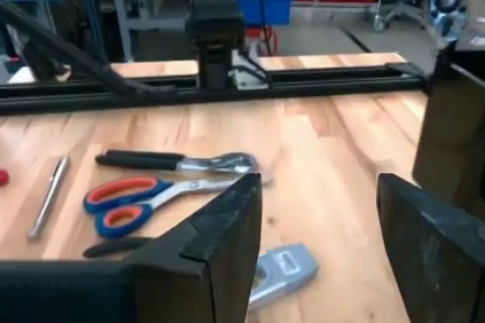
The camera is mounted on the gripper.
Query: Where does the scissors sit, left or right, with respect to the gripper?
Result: Left
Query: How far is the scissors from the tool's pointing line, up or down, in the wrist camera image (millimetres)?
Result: 158 millimetres down
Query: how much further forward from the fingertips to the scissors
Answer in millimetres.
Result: 239 millimetres
